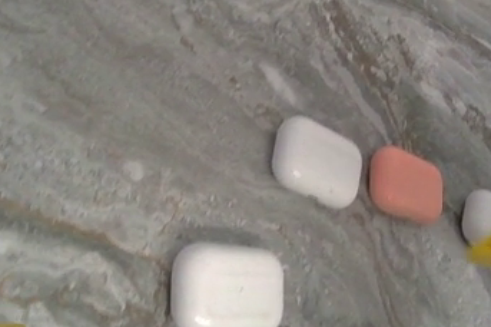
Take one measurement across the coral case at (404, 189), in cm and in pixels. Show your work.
Real span ≈ 4.3 cm
Edge pixels: (397, 216), (415, 155)
Span in pixels = √((415 − 397)² + (216 − 155)²) = 64 px
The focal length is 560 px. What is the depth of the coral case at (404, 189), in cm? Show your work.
Distance from the camera = focal length × real span ÷ span in pixels = 560 × 4.3 ÷ 64 = 37.6 cm
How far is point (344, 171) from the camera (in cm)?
32.8
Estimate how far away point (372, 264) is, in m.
0.350
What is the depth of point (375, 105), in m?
0.396
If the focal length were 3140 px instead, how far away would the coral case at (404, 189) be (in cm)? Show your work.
Distance from the camera = focal length × real span ÷ span in pixels = 3140 × 4.3 ÷ 64 = 211.0 cm
